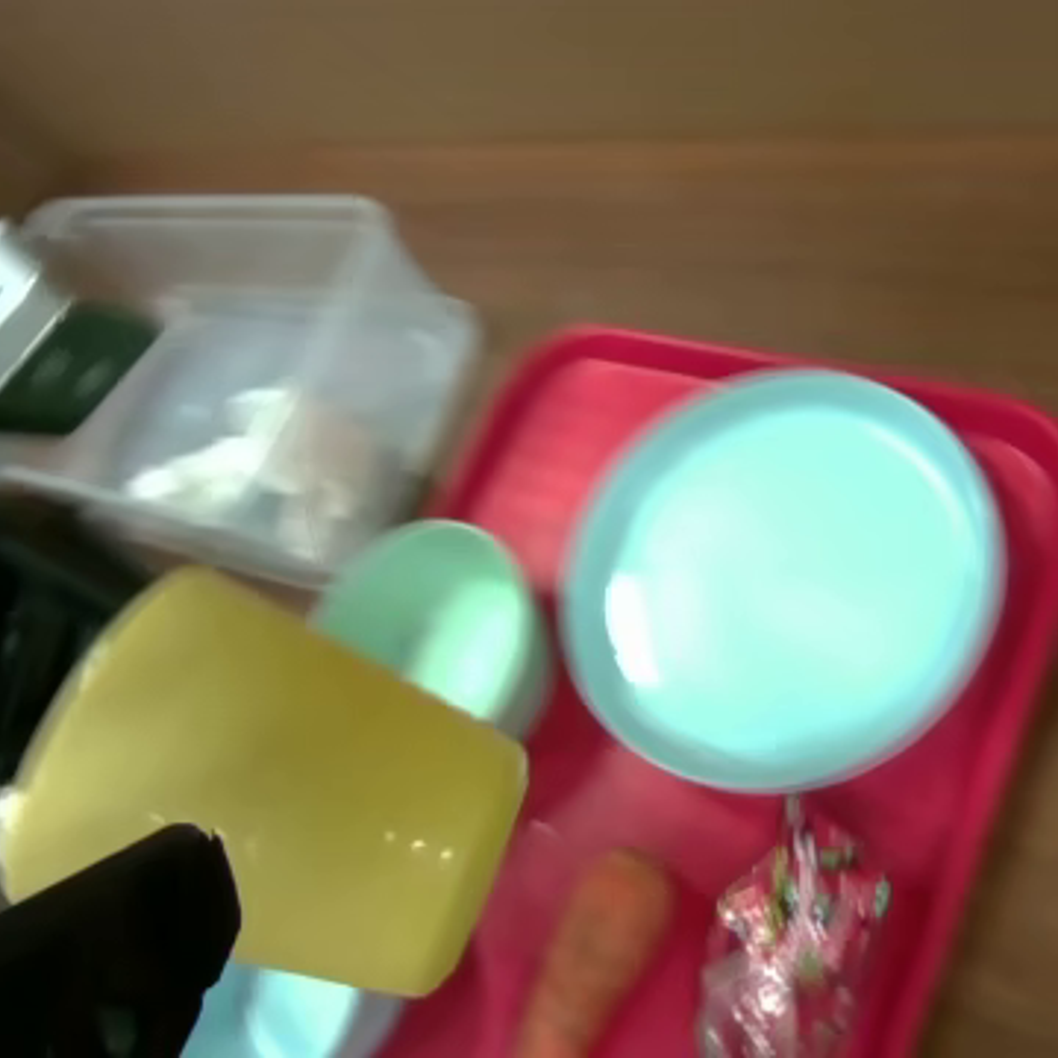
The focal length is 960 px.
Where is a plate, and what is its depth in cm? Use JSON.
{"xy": [789, 556], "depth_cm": 41.3}
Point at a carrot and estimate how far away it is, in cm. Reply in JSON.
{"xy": [612, 924], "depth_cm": 34.2}
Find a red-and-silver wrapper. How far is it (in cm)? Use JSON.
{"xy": [803, 912], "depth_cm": 33.9}
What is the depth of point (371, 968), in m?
0.19
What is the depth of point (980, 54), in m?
0.44
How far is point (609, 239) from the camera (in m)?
0.55
